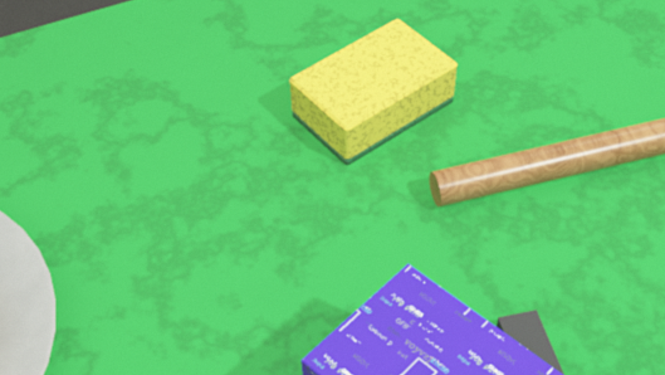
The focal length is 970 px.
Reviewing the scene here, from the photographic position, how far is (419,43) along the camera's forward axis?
2.379ft

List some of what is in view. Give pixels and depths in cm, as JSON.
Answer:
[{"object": "sponge", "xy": [372, 91], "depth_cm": 69.4}]

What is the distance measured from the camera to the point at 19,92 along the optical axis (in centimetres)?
76.0

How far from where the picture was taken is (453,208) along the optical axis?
673 mm

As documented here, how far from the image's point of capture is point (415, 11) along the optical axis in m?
0.810

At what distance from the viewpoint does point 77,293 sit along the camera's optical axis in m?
0.632

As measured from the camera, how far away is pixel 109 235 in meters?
0.664

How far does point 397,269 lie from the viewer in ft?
2.101

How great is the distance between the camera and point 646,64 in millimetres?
762

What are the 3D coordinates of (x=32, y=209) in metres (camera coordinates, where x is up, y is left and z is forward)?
(-0.016, 0.215, 0.681)
